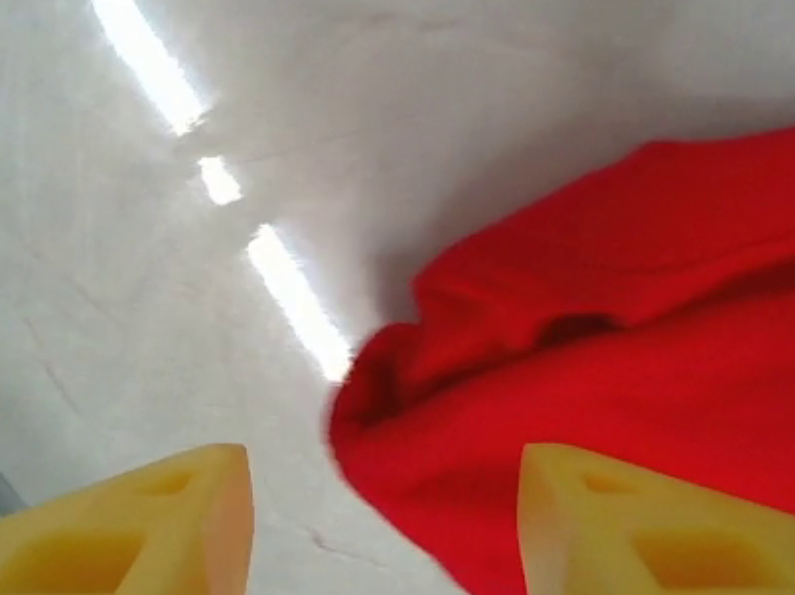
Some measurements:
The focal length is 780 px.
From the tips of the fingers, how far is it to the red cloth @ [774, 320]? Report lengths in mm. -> 68 millimeters
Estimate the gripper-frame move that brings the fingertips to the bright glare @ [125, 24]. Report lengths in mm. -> Left: 41 millimeters; up: 43 millimeters; forward: 54 millimeters
